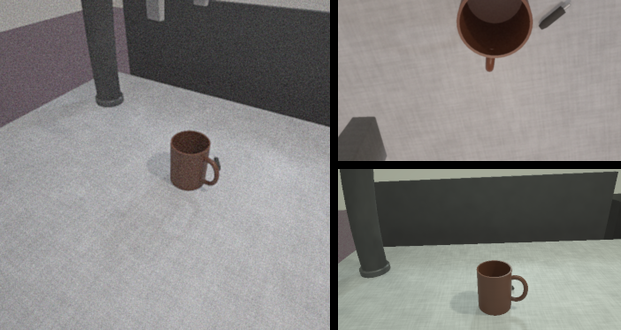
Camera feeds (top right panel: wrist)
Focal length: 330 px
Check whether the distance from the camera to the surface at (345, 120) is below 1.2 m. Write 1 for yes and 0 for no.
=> 1
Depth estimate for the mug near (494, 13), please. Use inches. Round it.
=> 17 in
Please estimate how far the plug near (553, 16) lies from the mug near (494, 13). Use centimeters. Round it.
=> 8 cm
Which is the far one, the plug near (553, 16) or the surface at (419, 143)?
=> the surface at (419, 143)
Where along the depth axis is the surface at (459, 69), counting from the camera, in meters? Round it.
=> 0.47 m
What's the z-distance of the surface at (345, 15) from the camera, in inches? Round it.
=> 17 in
